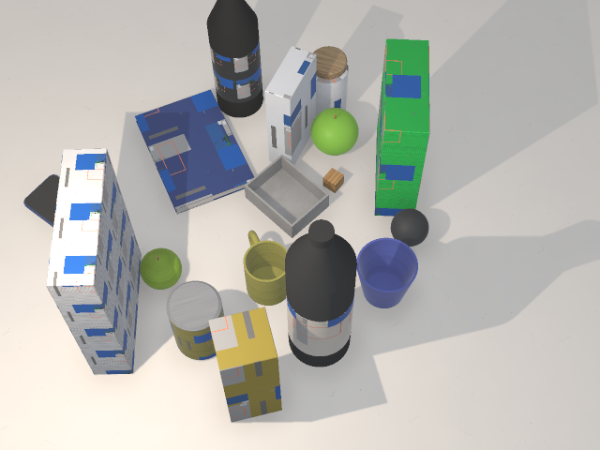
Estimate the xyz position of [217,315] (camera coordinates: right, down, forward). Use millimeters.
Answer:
(-110, 120, 1264)

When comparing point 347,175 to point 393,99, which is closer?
point 393,99

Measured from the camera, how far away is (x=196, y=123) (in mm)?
1535

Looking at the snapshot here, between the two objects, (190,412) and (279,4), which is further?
(279,4)

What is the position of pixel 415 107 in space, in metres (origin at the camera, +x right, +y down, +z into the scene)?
(0.156, -0.159, 1.289)

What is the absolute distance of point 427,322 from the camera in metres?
1.37

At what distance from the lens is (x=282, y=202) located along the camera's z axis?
1474 millimetres

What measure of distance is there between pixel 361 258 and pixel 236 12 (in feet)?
1.30

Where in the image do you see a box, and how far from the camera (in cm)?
(291,105), 136.5 cm

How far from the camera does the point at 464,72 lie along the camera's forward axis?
5.250ft

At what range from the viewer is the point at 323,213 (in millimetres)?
1466

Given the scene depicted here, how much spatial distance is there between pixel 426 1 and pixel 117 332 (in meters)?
0.83

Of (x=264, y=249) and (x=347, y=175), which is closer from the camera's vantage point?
(x=264, y=249)

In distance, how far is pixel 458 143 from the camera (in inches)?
60.17

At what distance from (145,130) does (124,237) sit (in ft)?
0.95

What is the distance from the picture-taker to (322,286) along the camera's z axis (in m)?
1.13

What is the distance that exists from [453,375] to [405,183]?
28.1 centimetres

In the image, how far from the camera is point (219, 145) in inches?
59.56
